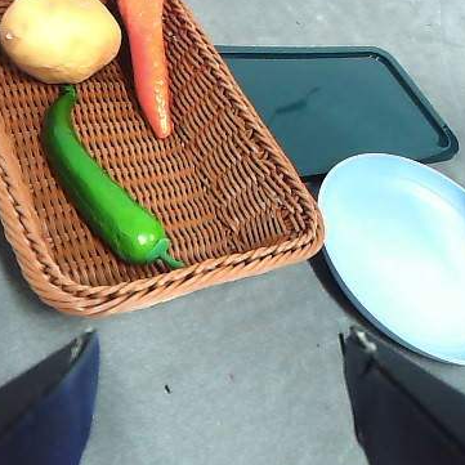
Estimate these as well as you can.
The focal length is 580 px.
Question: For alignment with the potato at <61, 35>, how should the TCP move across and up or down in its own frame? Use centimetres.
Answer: left: 10.9 and up: 5.6

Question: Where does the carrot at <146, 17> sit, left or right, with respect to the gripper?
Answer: left

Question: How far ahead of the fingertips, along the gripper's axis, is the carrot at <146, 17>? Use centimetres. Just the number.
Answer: 35.0

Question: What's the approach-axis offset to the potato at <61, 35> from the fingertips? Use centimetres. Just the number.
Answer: 30.0

